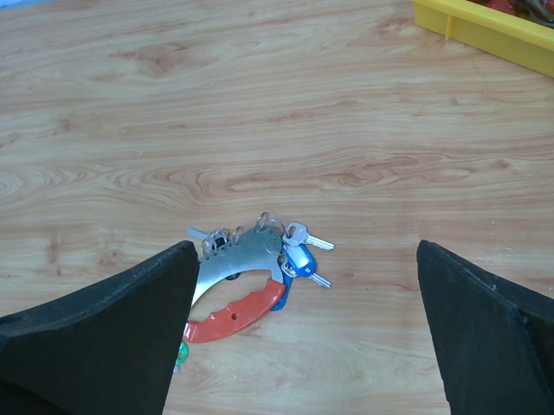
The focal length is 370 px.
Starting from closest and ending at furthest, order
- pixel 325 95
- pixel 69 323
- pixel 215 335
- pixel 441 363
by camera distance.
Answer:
pixel 69 323 → pixel 441 363 → pixel 215 335 → pixel 325 95

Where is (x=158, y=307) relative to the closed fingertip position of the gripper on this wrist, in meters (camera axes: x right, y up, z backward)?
(-0.042, -0.013, 0.034)

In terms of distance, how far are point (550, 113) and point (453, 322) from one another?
34.1 centimetres

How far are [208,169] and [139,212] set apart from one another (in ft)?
0.319

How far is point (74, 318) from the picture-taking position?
0.080 m

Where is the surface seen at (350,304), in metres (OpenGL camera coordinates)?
(0.070, -0.092, -0.348)

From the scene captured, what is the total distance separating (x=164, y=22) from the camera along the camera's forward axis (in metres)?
0.546

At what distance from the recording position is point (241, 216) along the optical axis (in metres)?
0.412

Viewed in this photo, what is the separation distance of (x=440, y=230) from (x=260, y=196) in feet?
0.624

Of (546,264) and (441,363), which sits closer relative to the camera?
(441,363)

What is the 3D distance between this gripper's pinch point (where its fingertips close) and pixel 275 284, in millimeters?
228

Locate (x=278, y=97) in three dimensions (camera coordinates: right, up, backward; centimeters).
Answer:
(0.2, 13.2, -44.5)

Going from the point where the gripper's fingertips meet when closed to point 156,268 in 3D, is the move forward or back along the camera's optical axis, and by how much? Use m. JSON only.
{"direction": "back", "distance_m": 0.032}

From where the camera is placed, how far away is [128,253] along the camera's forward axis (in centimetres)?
44.4

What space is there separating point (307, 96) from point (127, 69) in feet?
0.905

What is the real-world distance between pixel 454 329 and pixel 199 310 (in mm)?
326

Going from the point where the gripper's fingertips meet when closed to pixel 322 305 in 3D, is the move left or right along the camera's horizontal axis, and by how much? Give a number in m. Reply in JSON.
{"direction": "right", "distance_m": 0.038}

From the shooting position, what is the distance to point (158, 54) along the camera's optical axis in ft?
1.734

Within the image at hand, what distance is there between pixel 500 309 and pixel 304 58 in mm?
425

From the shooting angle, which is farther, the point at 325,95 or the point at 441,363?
the point at 325,95

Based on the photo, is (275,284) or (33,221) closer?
(275,284)

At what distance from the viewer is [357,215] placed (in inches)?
14.63

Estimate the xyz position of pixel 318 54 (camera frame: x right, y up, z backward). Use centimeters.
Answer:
(5.0, 18.5, -44.5)

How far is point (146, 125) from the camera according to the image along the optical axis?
1.624 ft

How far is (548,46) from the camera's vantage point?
0.997 feet

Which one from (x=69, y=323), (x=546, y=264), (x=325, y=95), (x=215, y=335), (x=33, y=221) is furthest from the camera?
(x=33, y=221)

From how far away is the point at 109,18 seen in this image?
586mm
